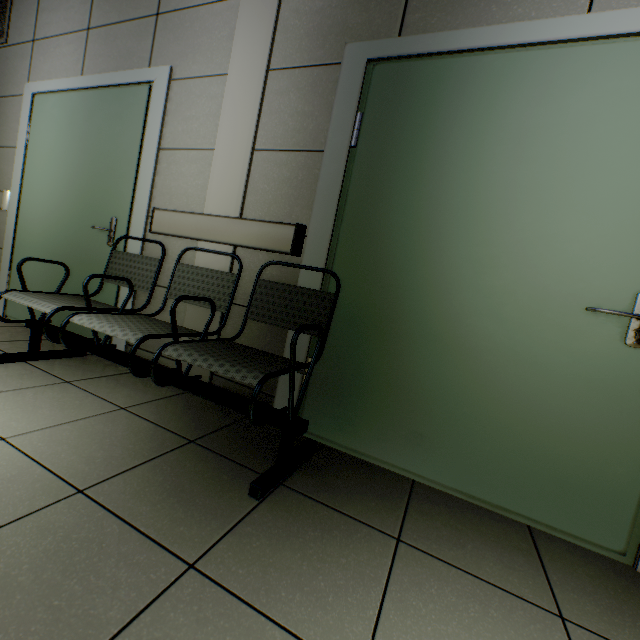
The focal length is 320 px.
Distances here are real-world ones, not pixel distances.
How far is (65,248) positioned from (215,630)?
3.05 metres

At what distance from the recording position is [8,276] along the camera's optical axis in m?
3.04

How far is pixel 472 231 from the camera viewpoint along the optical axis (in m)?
1.51

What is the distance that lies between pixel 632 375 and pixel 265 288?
1.74 m

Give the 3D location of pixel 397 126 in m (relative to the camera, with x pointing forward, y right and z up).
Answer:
(1.65, 0.40, 1.00)

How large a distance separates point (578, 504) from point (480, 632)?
81 centimetres

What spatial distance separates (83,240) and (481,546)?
10.8 feet

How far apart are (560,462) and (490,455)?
27 cm

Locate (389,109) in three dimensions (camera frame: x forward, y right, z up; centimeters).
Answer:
(167, 36, 110)

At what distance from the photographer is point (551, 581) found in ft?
3.65

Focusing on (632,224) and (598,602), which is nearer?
(598,602)

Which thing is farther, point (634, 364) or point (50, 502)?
point (634, 364)

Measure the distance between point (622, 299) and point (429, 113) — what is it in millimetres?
1203

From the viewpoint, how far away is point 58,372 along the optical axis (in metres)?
2.04

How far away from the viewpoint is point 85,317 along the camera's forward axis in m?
1.64

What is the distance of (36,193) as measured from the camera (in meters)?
2.88

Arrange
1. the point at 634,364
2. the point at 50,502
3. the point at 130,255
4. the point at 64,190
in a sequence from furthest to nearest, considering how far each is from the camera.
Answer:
the point at 64,190 > the point at 130,255 > the point at 634,364 > the point at 50,502

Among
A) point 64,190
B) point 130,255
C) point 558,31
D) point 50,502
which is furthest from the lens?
point 64,190

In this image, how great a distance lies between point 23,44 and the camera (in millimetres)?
3047

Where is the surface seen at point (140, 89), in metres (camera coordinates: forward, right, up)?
(2.38, -1.34, 1.71)

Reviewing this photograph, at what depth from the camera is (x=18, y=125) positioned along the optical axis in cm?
306

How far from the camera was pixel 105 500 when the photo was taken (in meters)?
1.06

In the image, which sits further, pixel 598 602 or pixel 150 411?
pixel 150 411
